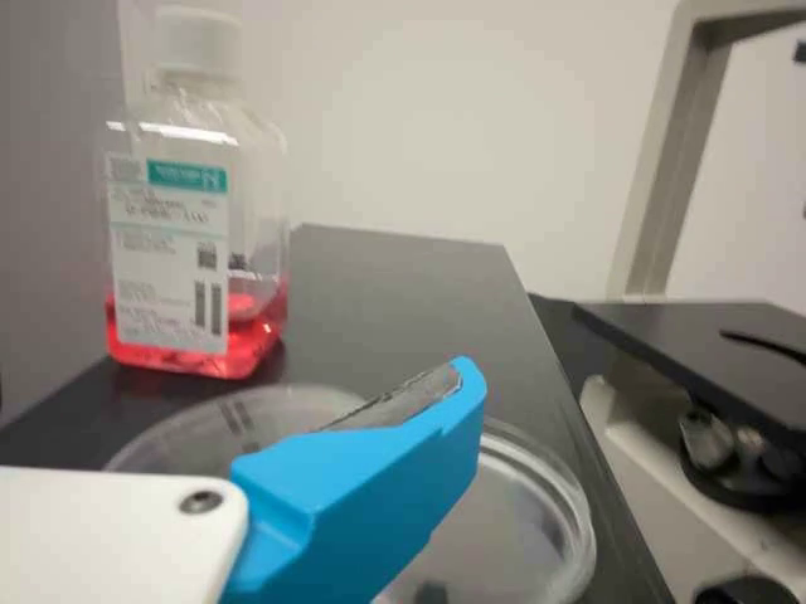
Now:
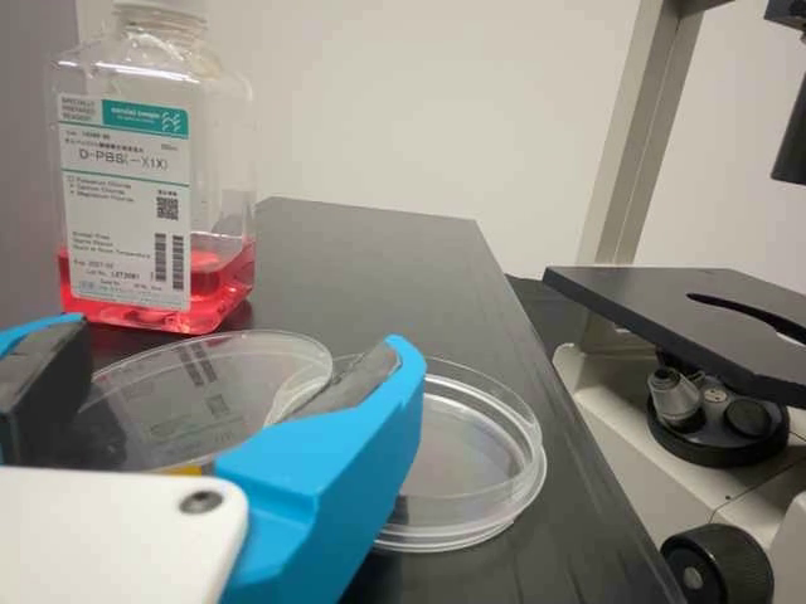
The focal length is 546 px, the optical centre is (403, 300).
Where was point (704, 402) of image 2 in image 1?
[738, 444]
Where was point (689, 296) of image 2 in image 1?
[721, 333]
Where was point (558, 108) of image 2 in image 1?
[587, 127]
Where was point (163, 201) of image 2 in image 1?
[202, 253]
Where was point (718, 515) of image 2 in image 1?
[753, 564]
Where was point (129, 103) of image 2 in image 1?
[172, 162]
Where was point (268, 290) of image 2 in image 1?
[300, 326]
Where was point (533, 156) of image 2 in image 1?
[562, 174]
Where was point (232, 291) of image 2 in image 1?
[266, 330]
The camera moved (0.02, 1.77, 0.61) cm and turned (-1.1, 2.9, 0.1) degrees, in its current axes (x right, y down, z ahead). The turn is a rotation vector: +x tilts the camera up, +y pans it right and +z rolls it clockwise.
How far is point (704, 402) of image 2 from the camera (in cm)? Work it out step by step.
In image 1: (738, 444)
Lens distortion: small
With the camera's turn undone = (738, 444) rotated by (1.1, -2.9, -0.1) degrees = (700, 428)
Parallax in y = 428 - 402 = 26 px
Pixels from centre = 428 - 300 = 128 px
Depth = (focal length × move down - pixels from centre × move ahead) / parallax = (546 × 1.77 - 128 × 0.61) / 26 = (966.42 - 78.08) / 26 = 888.34 / 26 = 34.2 cm
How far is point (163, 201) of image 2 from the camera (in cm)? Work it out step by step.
In image 1: (202, 253)
Lens distortion: small
With the camera's turn undone = (202, 253) rotated by (1.1, -2.9, -0.1) degrees = (169, 242)
Parallax in y = 242 - 201 = 41 px
Pixels from centre = 242 - 300 = -58 px
Depth = (focal length × move down - pixels from centre × move ahead) / parallax = (546 × 1.77 - (-58) × 0.61) / 41 = (966.42 - (-35.38)) / 41 = 1001.8 / 41 = 24.4 cm
